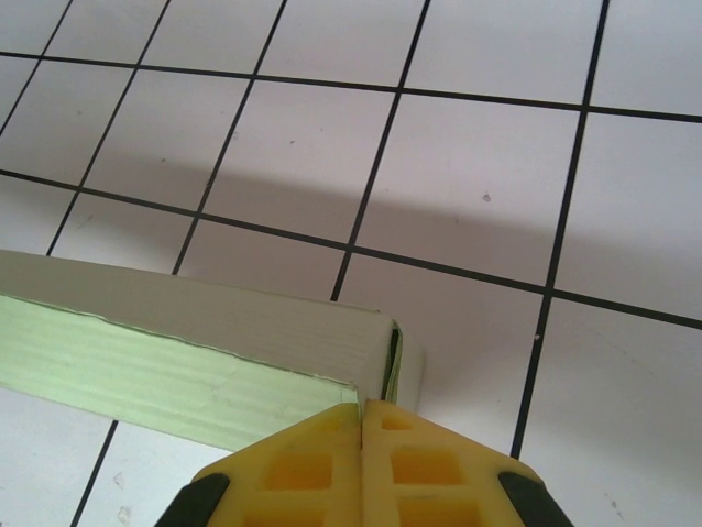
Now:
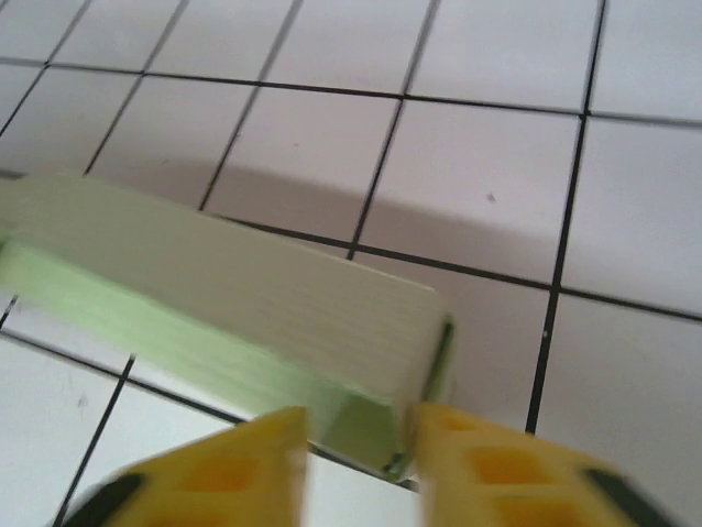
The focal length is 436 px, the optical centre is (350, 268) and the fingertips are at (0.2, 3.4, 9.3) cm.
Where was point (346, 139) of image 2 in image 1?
[342, 135]
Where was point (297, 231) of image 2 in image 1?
[292, 232]
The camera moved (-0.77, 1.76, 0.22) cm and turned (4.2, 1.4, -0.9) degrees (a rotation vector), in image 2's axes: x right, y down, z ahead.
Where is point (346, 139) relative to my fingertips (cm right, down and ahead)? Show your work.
In image 1: (342, 135)
Lens distortion: small
Without the rotation = (342, 135) rotated by (-4.2, -1.4, 0.9) degrees = (333, 169)
Disparity in y = 169 − 139 = 30 px
Pixels from centre = 169 − 268 = -99 px
Depth = (focal length × move down − pixels from centre × move ahead) / disparity = (436 × 1.76 − (-99) × 0.22) / 30 = (767.36 − (-21.78)) / 30 = 789.14 / 30 = 26.3 cm
Right of the camera = (x − centre x) × depth / focal length = (346 − 350) × 26.3 / 436 = -0.2 cm
Down from the camera = (y − centre y) × depth / focal length = (139 − 268) × 26.3 / 436 = -7.8 cm
Offset = (right, down, depth) − fingertips = (-0.2, -7.8, 26.3) − (0.2, 3.4, 9.3) = (-0.4, -11.2, 17.0) cm
Between the fingers? no
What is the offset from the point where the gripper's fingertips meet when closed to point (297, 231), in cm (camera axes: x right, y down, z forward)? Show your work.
In image 1: (292, 232)
Lens distortion: small
Without the rotation = (292, 232) rotated by (-4.2, -1.4, 0.9) degrees = (282, 263)
Disparity in y = 263 − 231 = 32 px
Pixels from centre = 263 − 268 = -5 px
Depth = (focal length × move down − pixels from centre × move ahead) / disparity = (436 × 1.76 − (-5) × 0.22) / 32 = (767.36 − (-1.1)) / 32 = 768.46 / 32 = 24.0 cm
Right of the camera = (x − centre x) × depth / focal length = (297 − 350) × 24.0 / 436 = -2.9 cm
Down from the camera = (y − centre y) × depth / focal length = (231 − 268) × 24.0 / 436 = -2.0 cm
Offset = (right, down, depth) − fingertips = (-2.9, -2.0, 24.0) − (0.2, 3.4, 9.3) = (-3.1, -5.4, 14.7) cm
Between the fingers? no
